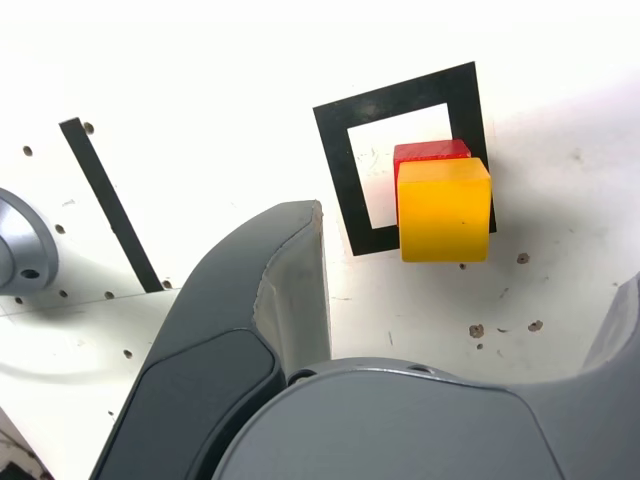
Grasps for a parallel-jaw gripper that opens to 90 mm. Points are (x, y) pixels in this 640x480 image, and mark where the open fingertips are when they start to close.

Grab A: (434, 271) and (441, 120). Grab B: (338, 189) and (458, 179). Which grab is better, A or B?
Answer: A

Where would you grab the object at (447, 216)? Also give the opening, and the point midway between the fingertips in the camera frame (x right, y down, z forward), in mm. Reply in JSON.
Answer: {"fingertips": [[378, 203], [502, 197]], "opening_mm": 62, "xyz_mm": [63, -21, 202]}

